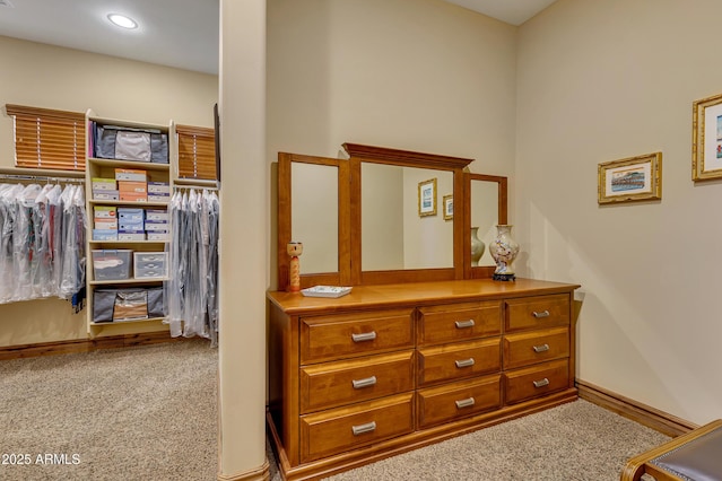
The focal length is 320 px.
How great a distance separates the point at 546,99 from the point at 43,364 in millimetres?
4895

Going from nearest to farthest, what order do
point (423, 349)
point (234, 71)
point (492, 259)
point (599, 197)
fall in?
point (234, 71), point (423, 349), point (599, 197), point (492, 259)

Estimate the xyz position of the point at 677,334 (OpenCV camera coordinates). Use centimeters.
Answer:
(183, 54, 187)

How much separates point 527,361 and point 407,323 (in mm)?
970

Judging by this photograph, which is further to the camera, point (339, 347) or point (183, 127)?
point (183, 127)

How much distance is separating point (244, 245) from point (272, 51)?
134 cm

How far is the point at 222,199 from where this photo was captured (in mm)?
1413

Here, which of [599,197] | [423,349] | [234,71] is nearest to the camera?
[234,71]

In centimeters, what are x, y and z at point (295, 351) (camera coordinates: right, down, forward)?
(-30, 51, 147)

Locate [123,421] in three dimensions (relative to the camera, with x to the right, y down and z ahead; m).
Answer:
(-1.45, 1.11, 1.98)

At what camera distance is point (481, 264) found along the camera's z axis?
2674mm

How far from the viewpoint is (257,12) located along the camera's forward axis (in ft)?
4.73

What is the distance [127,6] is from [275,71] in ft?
5.50

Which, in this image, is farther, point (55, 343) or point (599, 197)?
point (55, 343)

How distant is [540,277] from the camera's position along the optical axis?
8.72ft

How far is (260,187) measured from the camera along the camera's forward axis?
1460 millimetres

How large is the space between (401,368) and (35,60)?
4.27 meters

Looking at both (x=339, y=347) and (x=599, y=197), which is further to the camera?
(x=599, y=197)

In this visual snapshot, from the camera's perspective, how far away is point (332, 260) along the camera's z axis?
7.04ft

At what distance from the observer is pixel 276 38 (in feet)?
6.64

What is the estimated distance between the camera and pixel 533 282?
2.42 metres

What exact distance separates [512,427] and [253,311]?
5.49 feet

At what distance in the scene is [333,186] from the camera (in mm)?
2158
